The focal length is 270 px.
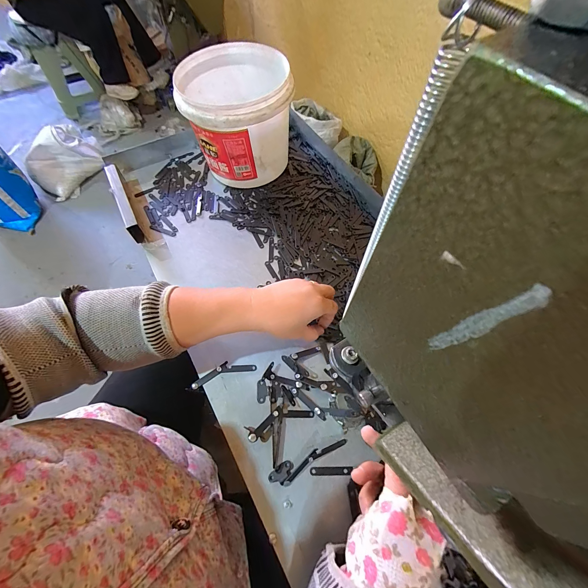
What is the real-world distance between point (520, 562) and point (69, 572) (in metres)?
0.232

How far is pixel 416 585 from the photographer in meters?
0.196

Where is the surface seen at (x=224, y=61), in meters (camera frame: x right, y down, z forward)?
(-0.123, -0.406, 0.477)

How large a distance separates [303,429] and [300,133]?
0.584m

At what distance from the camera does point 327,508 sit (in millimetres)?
299

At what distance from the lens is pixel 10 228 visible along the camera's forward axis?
1431mm

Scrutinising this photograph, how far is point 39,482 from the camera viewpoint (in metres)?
0.172

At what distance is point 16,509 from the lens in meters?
0.155

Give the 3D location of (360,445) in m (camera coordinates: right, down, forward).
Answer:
(0.079, 0.182, 0.326)

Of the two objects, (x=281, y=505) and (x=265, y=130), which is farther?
(x=265, y=130)

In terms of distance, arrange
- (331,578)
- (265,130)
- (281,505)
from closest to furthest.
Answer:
(331,578) < (281,505) < (265,130)

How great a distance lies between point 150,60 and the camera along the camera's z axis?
207.4 centimetres

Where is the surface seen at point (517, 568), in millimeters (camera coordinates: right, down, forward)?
(86, 106, 105)

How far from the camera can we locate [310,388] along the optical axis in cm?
35.5

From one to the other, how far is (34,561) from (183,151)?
625 millimetres

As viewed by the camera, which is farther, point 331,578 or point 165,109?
point 165,109

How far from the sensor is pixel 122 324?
0.279m

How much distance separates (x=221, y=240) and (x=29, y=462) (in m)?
0.363

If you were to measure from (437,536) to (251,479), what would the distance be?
0.191 metres

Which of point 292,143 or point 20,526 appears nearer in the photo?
point 20,526

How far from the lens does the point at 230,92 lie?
0.513 meters

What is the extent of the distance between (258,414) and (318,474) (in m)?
0.098

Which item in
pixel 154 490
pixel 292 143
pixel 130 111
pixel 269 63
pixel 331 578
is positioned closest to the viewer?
pixel 331 578
